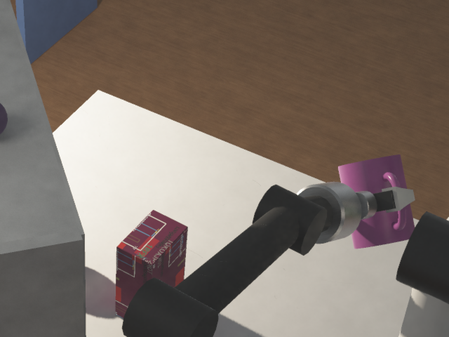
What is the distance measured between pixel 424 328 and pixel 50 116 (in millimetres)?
2543

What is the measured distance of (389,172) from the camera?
1.403 meters

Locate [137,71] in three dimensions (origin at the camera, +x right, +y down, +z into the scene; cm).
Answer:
(-29.9, -33.3, 367.8)

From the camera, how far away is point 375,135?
11.555ft

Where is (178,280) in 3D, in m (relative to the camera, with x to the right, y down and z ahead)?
(-0.073, 0.177, 1.701)

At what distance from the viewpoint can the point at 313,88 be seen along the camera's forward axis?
368.6 cm

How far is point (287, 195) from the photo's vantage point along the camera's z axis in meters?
1.177

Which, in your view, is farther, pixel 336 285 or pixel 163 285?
pixel 336 285

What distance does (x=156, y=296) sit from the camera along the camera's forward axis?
92.1 centimetres

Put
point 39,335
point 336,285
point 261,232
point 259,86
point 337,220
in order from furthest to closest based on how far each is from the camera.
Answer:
point 259,86
point 336,285
point 337,220
point 261,232
point 39,335

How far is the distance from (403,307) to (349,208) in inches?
22.15

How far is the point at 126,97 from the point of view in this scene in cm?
356.9

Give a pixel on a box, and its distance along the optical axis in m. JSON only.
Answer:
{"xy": [149, 257], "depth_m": 1.587}

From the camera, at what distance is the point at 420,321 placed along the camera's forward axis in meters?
1.059

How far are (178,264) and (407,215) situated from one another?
1.362 ft

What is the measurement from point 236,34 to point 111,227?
7.015ft

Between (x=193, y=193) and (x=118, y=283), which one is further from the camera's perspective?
(x=193, y=193)

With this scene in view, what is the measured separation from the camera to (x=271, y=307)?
1.739 m
